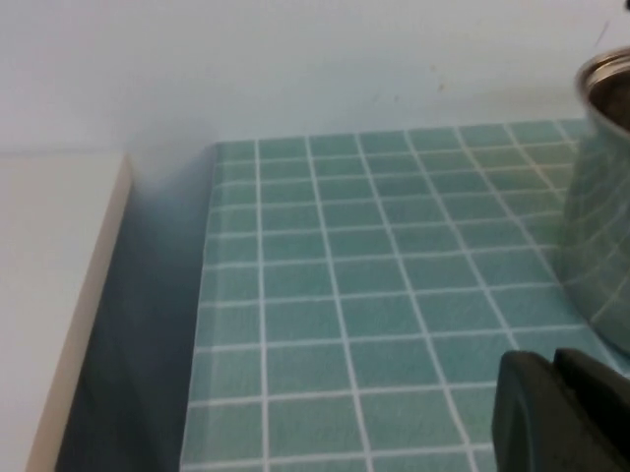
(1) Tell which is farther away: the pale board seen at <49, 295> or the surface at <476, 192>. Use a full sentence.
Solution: Depth comparison of the pale board seen at <49, 295> and the surface at <476, 192>: the farther is the surface at <476, 192>.
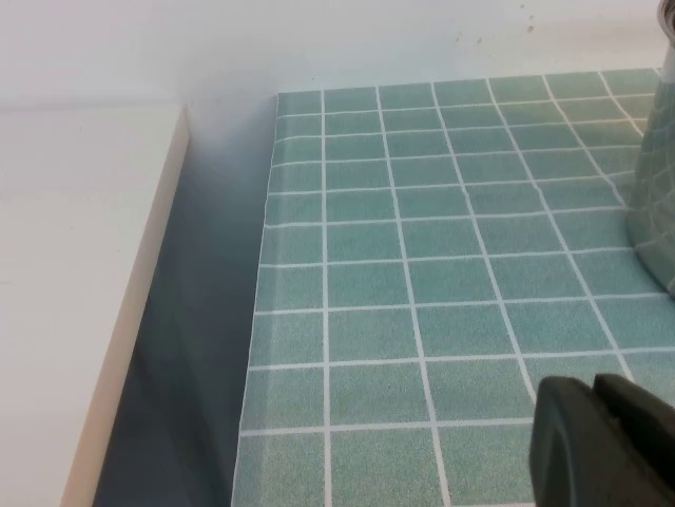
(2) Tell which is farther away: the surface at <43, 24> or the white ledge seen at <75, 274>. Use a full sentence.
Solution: Depth comparison of the surface at <43, 24> and the white ledge seen at <75, 274>: the farther is the surface at <43, 24>.
